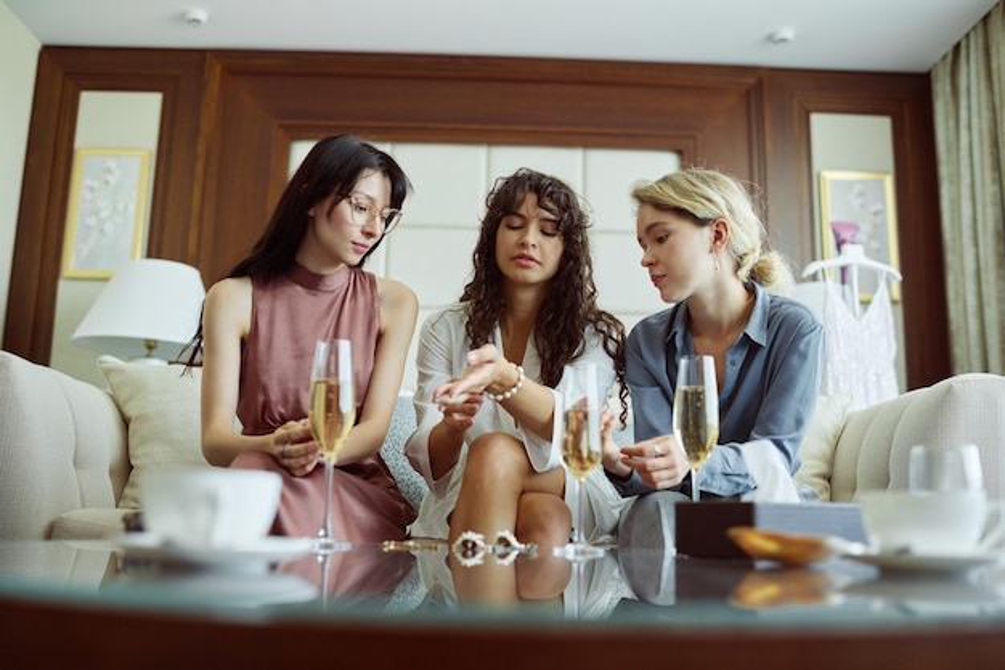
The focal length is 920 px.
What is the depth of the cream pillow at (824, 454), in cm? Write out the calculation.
Endpoints: (834, 395), (810, 499)
Physical span ≈ 27.6 cm
Apparent span = √((834 − 810)² + (499 − 395)²) = 107 px
Depth = focal length × physical span / apparent span = 920 × 27.6 / 107 = 237.3 cm
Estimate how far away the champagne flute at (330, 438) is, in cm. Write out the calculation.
Endpoints: (332, 338), (332, 552)
Physical span ≈ 27.0 cm
Apparent span = 552 − 338 = 214 px
Depth = focal length × physical span / apparent span = 920 × 27.0 / 214 = 116.1 cm
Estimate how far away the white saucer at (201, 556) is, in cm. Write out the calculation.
Endpoints: (114, 544), (312, 551)
Physical span ≈ 15.2 cm
Apparent span = √((312 − 114)² + (551 − 544)²) = 198 px
Depth = focal length × physical span / apparent span = 920 × 15.2 / 198 = 70.6 cm
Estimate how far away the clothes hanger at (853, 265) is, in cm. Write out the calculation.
Endpoints: (802, 272), (901, 279)
Physical span ≈ 37.1 cm
Apparent span = √((901 − 802)² + (279 − 272)²) = 99 px
Depth = focal length × physical span / apparent span = 920 × 37.1 / 99 = 344.8 cm
